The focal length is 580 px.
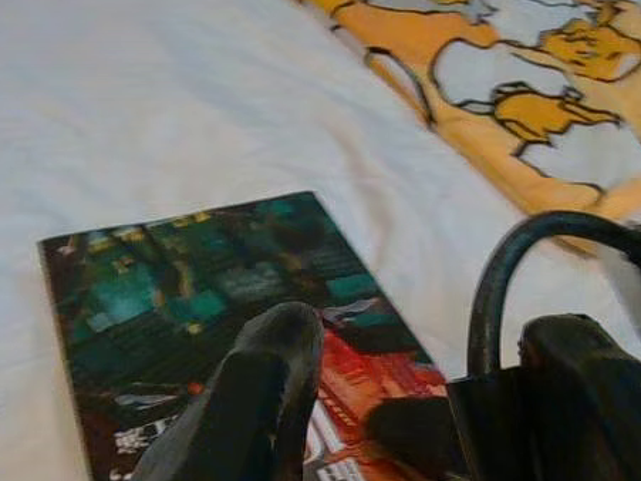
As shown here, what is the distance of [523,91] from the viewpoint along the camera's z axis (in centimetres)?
48.3

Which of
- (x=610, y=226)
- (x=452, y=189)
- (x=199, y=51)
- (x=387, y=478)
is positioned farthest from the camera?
(x=199, y=51)

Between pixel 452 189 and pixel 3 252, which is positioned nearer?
pixel 3 252

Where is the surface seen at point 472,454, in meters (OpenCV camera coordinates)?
(0.026, 0.036, 0.095)

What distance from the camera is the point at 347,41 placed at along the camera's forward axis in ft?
1.719

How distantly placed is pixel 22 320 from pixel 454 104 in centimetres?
33.0

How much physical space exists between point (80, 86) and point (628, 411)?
1.391ft

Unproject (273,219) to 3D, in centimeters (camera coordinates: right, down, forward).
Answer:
(-2.5, -1.1, 32.5)

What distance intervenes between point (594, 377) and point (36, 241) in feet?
0.946

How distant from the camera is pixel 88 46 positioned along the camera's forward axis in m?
0.461

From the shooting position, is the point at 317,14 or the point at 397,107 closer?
the point at 397,107

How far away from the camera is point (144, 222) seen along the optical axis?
312mm

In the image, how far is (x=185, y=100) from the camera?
1.384 feet

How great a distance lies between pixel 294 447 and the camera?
7.9 cm

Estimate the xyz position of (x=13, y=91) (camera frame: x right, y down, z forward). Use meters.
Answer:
(-0.197, -0.095, 0.401)

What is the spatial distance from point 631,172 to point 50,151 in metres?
0.381

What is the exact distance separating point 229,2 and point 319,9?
0.083 metres

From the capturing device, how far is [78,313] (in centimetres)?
26.2

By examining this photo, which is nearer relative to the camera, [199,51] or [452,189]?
[452,189]

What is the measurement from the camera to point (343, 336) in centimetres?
26.9

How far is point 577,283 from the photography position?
0.332 m

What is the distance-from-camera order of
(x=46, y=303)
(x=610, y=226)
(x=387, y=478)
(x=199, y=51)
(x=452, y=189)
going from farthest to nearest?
(x=199, y=51)
(x=452, y=189)
(x=46, y=303)
(x=387, y=478)
(x=610, y=226)

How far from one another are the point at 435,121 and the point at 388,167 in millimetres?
75
